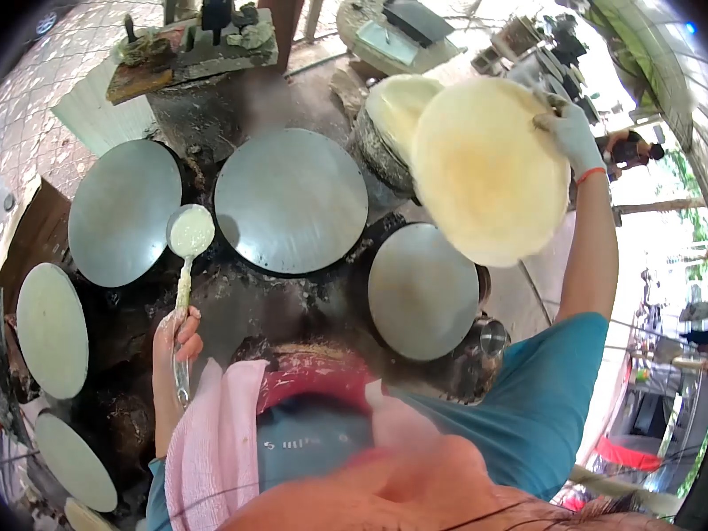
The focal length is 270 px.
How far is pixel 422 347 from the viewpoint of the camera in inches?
28.39

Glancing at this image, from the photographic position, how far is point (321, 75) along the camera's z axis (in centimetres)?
147.2

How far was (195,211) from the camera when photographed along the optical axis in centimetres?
41.6

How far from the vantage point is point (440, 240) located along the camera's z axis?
76.5 centimetres

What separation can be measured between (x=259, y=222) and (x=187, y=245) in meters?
0.22

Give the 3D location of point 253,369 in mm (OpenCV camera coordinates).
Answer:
(-142, 145, 346)

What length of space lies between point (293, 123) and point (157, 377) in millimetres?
1515

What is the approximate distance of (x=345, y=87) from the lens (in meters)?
1.39

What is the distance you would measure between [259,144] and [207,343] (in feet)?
3.29

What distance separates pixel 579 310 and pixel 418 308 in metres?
0.47

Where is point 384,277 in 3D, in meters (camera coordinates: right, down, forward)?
(0.076, 0.029, 0.677)

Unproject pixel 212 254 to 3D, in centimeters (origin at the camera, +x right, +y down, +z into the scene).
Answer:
(-44.3, -4.1, 77.0)

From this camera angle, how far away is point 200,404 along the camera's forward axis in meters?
0.27

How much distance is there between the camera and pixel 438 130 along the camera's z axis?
1.684ft

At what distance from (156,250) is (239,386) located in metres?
0.42

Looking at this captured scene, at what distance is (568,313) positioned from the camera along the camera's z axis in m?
0.27

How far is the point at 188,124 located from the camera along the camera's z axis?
650 millimetres
